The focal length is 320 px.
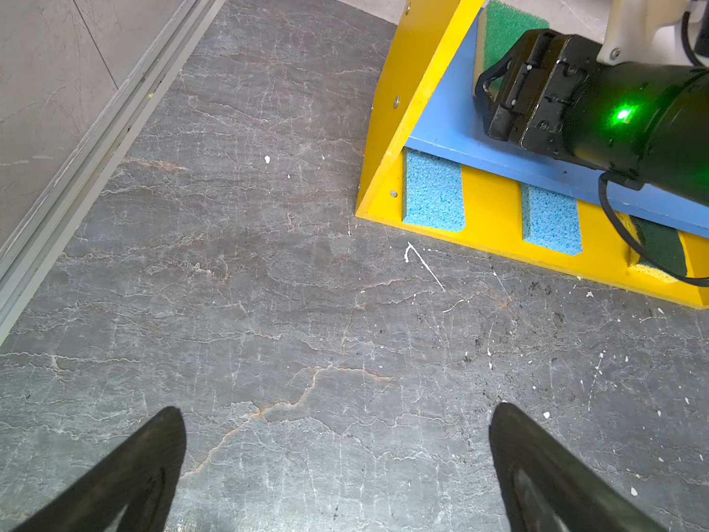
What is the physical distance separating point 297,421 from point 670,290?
1.708ft

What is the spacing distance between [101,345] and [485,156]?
1.248ft

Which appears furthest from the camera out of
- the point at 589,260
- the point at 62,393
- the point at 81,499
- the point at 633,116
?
the point at 589,260

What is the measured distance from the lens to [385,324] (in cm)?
36.0

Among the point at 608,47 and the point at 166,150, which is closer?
the point at 608,47

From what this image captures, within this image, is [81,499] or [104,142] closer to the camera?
[81,499]

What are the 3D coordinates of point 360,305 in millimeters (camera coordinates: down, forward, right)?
(40, 359, 6)

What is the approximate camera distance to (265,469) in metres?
0.29

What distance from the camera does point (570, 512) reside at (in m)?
0.07

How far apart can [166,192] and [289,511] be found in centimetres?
32.1

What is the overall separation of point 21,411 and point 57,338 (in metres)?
0.06

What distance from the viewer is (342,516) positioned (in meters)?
0.29

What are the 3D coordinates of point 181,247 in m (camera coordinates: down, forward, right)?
(-0.019, 0.330, -0.184)

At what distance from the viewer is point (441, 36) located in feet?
0.63

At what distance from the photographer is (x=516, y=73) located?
0.22m

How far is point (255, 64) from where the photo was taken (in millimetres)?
429

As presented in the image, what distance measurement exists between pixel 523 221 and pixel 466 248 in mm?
90

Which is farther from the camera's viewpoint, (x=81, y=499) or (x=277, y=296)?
(x=277, y=296)

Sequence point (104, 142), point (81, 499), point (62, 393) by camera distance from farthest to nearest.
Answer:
point (104, 142) > point (62, 393) > point (81, 499)

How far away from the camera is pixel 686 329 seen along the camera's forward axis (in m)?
0.46

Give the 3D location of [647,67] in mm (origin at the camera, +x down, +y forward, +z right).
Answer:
(-105, 181, 165)

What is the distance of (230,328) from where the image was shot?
1.046 ft

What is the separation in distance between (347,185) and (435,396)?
9.82 inches
